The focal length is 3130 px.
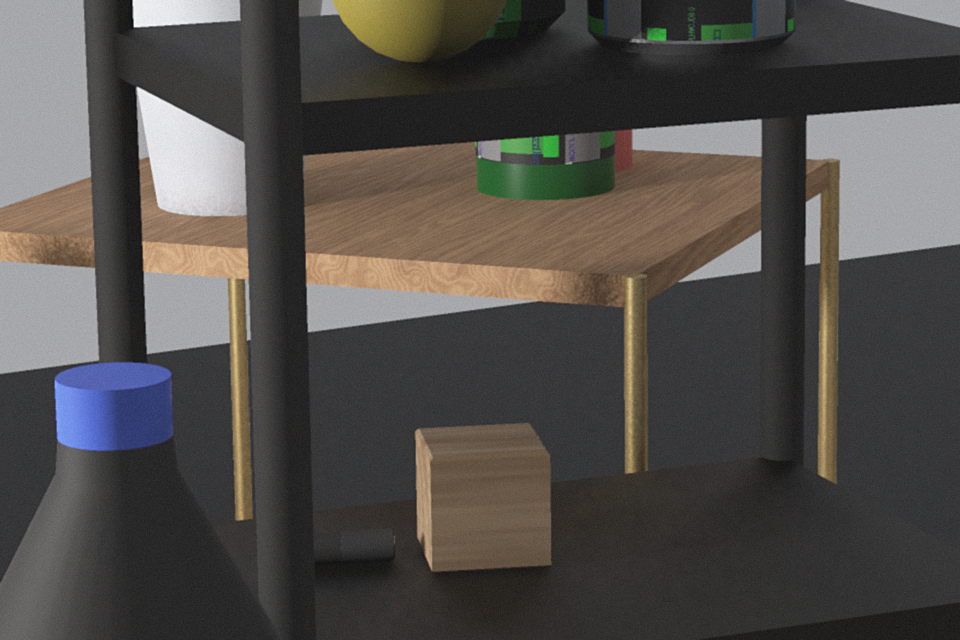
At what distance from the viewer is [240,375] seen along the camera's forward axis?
1.532 m

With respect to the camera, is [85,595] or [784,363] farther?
[784,363]

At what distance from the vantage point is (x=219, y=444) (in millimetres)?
5294

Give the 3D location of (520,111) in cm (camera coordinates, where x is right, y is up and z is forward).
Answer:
(1.2, 6.1, 91.0)

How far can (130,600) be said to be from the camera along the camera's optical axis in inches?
31.26

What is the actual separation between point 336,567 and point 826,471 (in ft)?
1.418

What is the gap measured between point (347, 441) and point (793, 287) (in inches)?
164.05

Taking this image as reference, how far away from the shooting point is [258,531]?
906mm

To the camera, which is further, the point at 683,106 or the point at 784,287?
the point at 784,287

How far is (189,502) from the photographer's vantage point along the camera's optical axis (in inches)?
32.03

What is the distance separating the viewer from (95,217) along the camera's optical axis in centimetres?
105.8

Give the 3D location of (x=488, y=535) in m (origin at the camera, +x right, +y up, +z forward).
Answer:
(0.003, -0.071, 1.035)

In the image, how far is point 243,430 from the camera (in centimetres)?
153.8

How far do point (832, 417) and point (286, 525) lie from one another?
1.844 ft

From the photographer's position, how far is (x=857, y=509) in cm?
110.3

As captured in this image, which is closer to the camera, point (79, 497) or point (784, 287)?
point (79, 497)

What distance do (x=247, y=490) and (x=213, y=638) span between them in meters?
0.746
